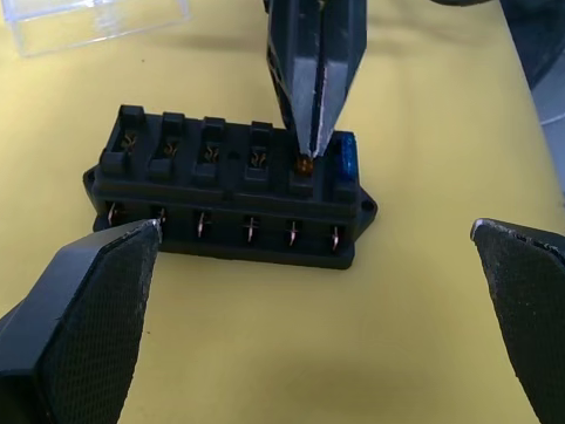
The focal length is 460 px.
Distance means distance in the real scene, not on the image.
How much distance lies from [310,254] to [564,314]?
0.331 ft

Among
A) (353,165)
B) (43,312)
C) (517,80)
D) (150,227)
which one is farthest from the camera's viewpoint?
(517,80)

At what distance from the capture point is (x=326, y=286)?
0.174 meters

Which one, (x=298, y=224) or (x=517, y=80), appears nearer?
(x=298, y=224)

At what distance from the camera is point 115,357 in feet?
0.254

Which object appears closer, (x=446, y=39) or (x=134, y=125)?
(x=134, y=125)

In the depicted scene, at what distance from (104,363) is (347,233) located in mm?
107

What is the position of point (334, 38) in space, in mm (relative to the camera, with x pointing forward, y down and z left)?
(149, -57, -17)

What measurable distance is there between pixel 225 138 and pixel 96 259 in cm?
10.4

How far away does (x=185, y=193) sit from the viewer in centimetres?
16.0

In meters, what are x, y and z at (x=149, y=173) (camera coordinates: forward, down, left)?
(0.159, -0.013, 0.046)

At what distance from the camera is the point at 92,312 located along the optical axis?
68 millimetres

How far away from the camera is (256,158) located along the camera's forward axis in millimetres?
166

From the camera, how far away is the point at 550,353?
78mm

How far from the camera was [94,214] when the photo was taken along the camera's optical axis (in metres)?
0.199

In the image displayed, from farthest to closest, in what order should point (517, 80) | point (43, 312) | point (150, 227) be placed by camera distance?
point (517, 80) → point (150, 227) → point (43, 312)

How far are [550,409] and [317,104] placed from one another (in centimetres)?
10.5

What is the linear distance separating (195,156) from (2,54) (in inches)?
6.83

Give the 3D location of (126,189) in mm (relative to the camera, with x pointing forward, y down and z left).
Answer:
(161, -8, 55)

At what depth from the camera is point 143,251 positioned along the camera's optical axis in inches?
3.64

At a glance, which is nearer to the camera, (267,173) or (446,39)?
(267,173)

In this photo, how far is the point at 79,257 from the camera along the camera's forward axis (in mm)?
74

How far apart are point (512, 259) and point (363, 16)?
3.96 inches
